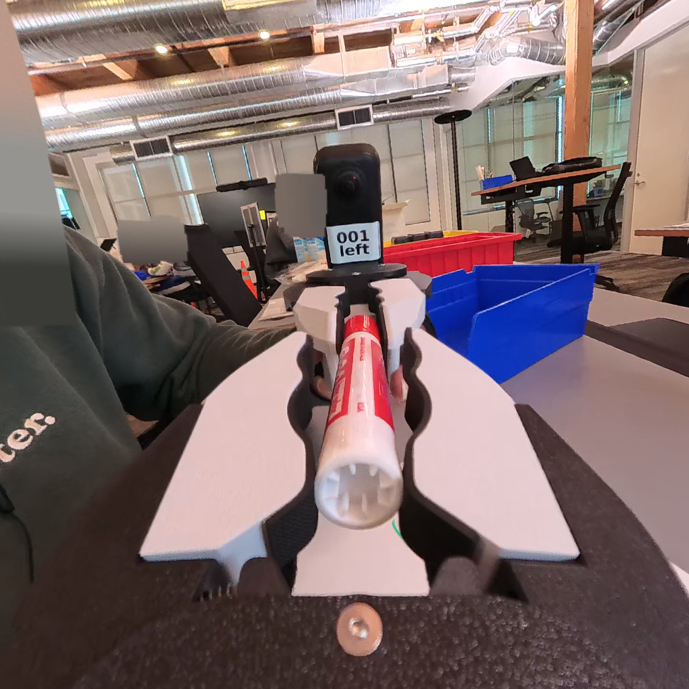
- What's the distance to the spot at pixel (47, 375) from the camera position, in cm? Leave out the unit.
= 28.3
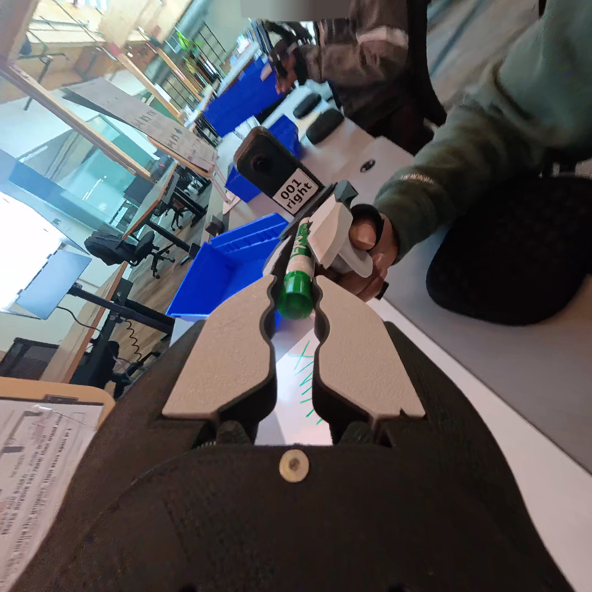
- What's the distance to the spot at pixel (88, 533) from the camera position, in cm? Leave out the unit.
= 4.1
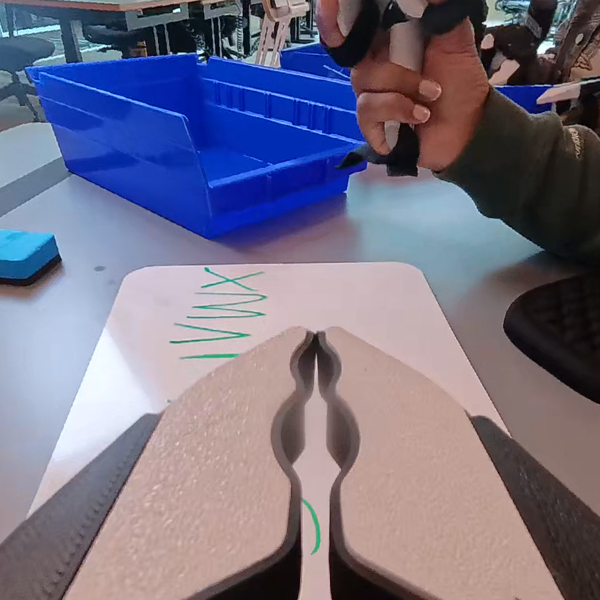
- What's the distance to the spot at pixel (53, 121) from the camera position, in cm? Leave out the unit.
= 59.5
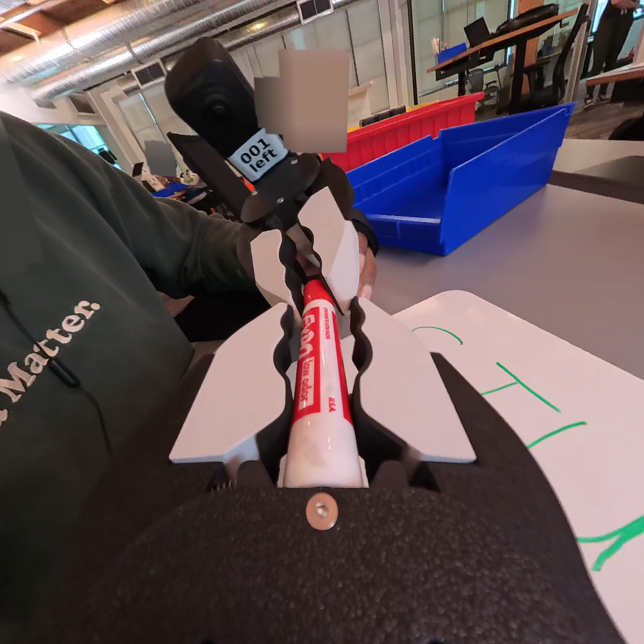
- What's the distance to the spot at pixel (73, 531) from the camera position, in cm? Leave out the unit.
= 16.4
